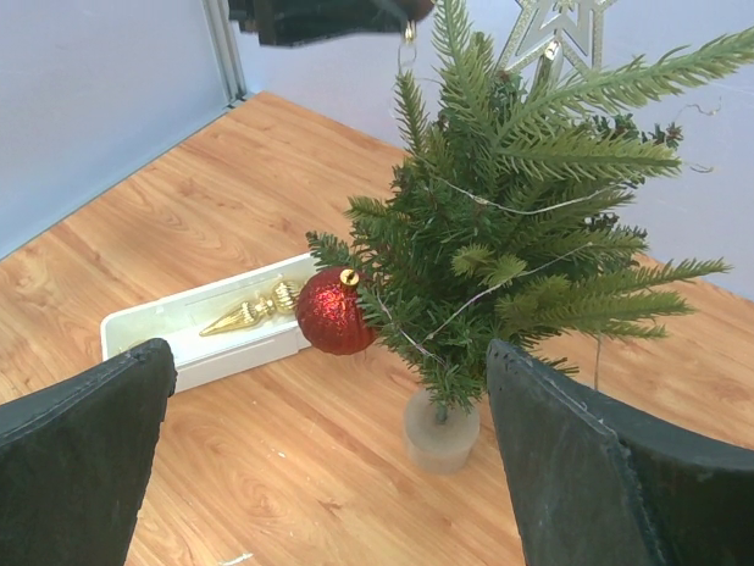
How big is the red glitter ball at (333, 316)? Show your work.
True span ≈ 5.3 cm
Opposite edges: (320, 273), (344, 353)
Span in pixels = √((344 - 320)² + (353 - 273)²) = 84 px
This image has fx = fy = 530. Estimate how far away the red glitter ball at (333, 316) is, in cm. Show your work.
Depth = focal length × true span / span in pixels = 530 × 5.3 / 84 = 33.4 cm
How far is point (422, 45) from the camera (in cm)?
70.4
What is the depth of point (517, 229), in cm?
26.0
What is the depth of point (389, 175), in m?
0.81
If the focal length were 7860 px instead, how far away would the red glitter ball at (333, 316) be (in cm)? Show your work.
Depth = focal length × true span / span in pixels = 7860 × 5.3 / 84 = 495.9 cm
